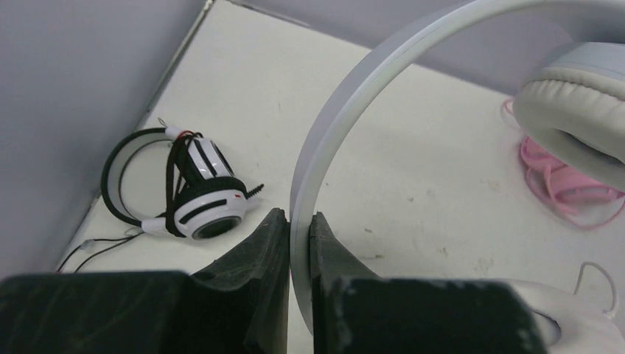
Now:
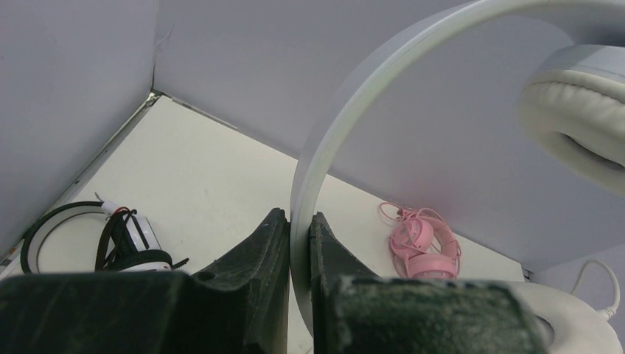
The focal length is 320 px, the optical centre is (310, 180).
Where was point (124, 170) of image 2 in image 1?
[188, 91]
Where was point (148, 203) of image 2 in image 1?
[217, 124]
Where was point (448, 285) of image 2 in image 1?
on the gripper
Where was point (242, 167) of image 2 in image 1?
[319, 73]
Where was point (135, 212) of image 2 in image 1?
[200, 136]
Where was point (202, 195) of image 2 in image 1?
[275, 111]
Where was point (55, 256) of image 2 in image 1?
[136, 187]
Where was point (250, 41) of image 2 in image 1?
out of view
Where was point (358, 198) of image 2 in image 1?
[473, 96]
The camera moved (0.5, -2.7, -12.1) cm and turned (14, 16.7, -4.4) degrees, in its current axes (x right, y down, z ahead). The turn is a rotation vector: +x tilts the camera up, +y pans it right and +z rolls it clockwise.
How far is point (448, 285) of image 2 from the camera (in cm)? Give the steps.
In image 1: it moves with the camera, so can't triangulate
Depth by eye ≈ 3.3 cm
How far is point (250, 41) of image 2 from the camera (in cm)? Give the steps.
In image 1: out of view, so can't triangulate
Depth by eye ≈ 61.0 cm
